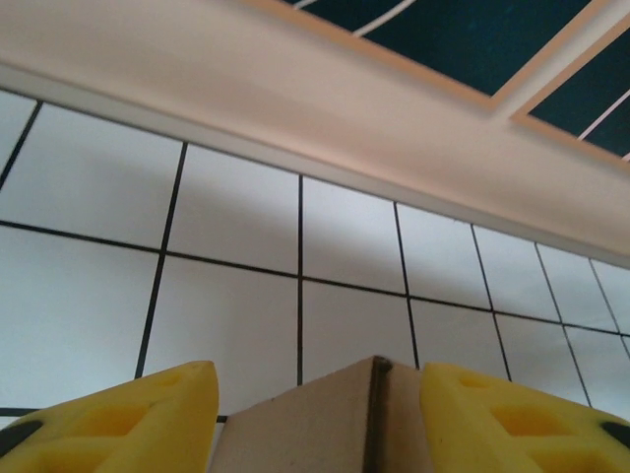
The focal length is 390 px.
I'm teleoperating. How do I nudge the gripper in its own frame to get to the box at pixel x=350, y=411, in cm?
0.9 centimetres to the right, 2.1 centimetres down and 0.9 centimetres forward

